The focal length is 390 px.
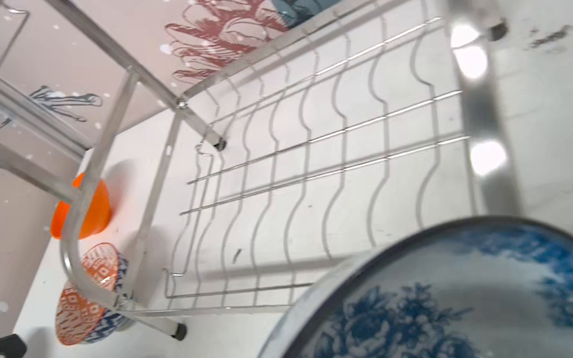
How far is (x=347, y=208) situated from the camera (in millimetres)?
354

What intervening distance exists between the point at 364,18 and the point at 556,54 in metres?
0.207

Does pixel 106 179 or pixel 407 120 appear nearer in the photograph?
pixel 407 120

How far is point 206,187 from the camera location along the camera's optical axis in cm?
48.9

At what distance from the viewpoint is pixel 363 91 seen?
416mm

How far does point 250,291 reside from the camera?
36.8 centimetres

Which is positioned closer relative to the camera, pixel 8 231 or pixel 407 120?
pixel 407 120

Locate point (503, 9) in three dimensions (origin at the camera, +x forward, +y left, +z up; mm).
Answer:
(370, -182, 134)

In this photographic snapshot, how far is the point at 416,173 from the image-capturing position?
1.094 ft

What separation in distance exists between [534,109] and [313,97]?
0.693 ft

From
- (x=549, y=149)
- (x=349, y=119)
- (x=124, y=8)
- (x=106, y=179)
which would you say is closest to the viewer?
(x=549, y=149)

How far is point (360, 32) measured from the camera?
1.531 feet

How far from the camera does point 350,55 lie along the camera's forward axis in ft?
1.497

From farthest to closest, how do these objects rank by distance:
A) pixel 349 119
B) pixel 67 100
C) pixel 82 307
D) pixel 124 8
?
pixel 67 100 → pixel 124 8 → pixel 82 307 → pixel 349 119

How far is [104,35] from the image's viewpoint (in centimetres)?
38.4

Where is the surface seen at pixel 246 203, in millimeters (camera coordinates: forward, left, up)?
(430, 46, -27)

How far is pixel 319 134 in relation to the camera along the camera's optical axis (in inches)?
16.54

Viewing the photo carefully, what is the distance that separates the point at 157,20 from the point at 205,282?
1.277 feet

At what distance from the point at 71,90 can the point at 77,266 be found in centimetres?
52.7

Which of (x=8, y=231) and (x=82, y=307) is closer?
(x=82, y=307)

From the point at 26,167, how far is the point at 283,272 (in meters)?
0.234

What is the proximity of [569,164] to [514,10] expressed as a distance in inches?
5.87

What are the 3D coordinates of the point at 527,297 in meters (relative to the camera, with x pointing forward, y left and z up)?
(0.125, -0.071, -0.034)
